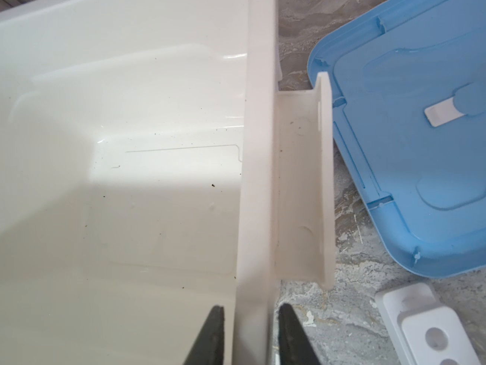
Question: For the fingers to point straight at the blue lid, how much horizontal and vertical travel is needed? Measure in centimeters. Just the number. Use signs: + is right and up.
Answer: (+21.6, +6.2)

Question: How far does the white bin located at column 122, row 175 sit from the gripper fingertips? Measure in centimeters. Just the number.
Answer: 29.2

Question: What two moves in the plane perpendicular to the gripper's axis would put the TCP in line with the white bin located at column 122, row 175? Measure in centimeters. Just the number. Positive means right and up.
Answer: (-16.4, -6.1)

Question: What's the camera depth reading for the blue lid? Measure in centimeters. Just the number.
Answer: 23.3

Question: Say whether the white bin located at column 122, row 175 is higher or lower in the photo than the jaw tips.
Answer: higher

